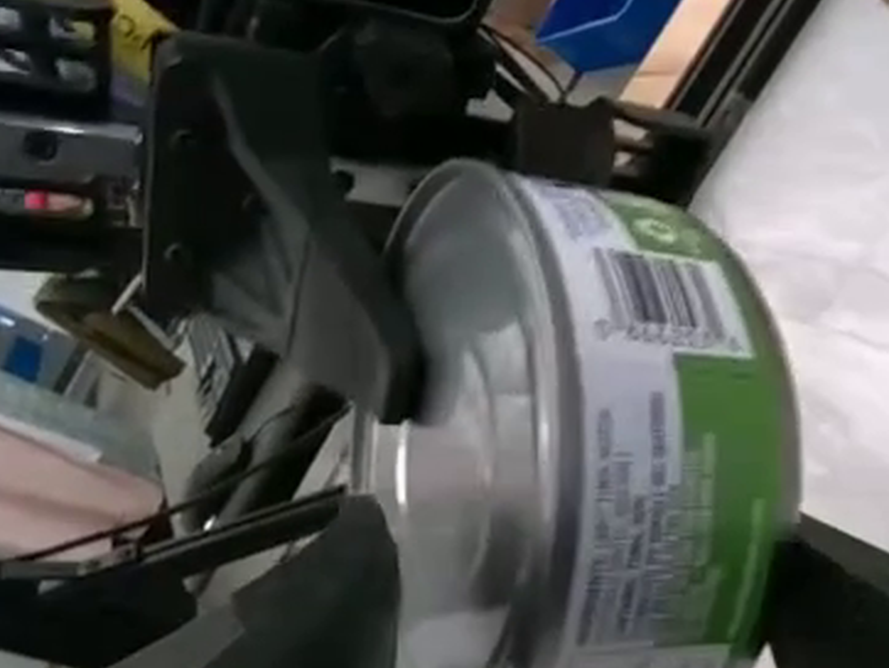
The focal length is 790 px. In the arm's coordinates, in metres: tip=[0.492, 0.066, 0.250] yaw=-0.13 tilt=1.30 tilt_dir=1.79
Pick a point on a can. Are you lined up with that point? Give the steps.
Can: pixel (585, 477)
Going straight down, the gripper lands at: (589, 529)
Gap right in the image: about 0.017 m
Gap up in the image: about -0.010 m (as if seen from straight overhead; perspective puts the point's pixel above the landing spot)
Image right, in the arm's axes = (cos(yaw), sin(yaw)) = (cos(-0.13), sin(-0.13)) = (0.992, -0.130)
Image up, in the arm's axes = (-sin(yaw), cos(yaw)) = (0.130, 0.992)
Move = gap right * image right + gap up * image up = 0.017 * (0.992, -0.130) + (-0.010) * (0.130, 0.992) = (0.016, -0.012) m
Goal = tip + move = (0.492, 0.066) + (0.016, -0.012) = (0.508, 0.054) m
Length of the move = sqrt(0.016^2 + (-0.012)^2) = 0.02000 m
Lined up (within 0.02 m)? 0.02000 >= 0.02, so no
